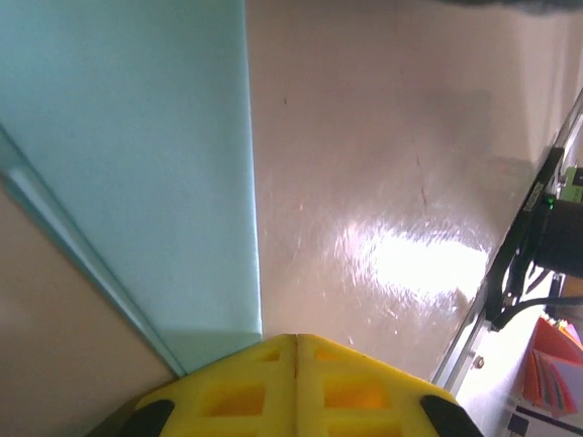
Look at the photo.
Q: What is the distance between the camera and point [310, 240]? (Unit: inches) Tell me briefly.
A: The z-distance from the camera to point [310, 240] is 3.9 in.
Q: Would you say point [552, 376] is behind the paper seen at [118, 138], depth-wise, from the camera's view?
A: Yes
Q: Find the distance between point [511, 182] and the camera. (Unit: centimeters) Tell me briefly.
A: Point [511, 182] is at a depth of 27.1 cm.
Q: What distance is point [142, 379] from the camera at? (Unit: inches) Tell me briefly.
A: Measured from the camera, point [142, 379] is 2.7 in away.
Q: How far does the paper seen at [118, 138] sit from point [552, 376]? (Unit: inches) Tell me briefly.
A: As the crow flies, point [552, 376] to the paper seen at [118, 138] is 30.6 in.
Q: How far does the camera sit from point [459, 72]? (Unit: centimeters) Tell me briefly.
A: The camera sees point [459, 72] at a depth of 15.0 cm.
